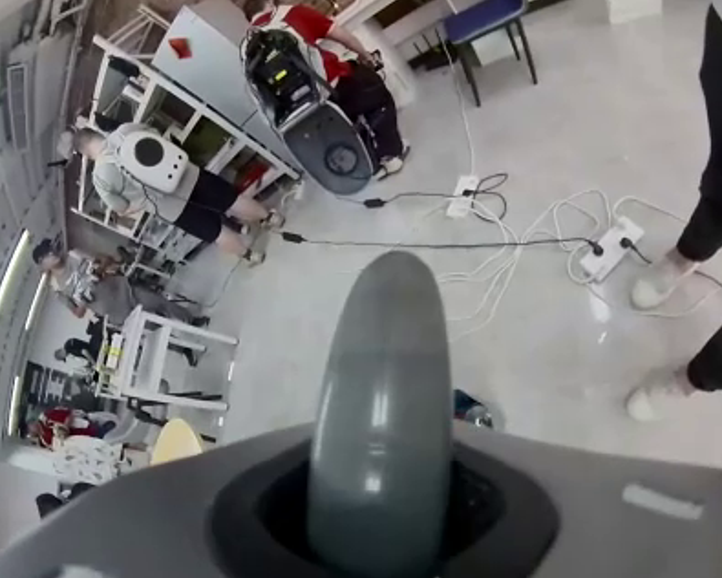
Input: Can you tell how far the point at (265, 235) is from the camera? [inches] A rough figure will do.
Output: 93
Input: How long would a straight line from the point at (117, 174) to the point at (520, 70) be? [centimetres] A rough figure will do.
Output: 248
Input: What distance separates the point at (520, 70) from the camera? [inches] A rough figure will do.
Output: 47
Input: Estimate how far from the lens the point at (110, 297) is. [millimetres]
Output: 1860
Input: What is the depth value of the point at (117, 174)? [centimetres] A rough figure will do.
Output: 128
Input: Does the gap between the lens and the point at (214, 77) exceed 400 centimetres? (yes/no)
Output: no
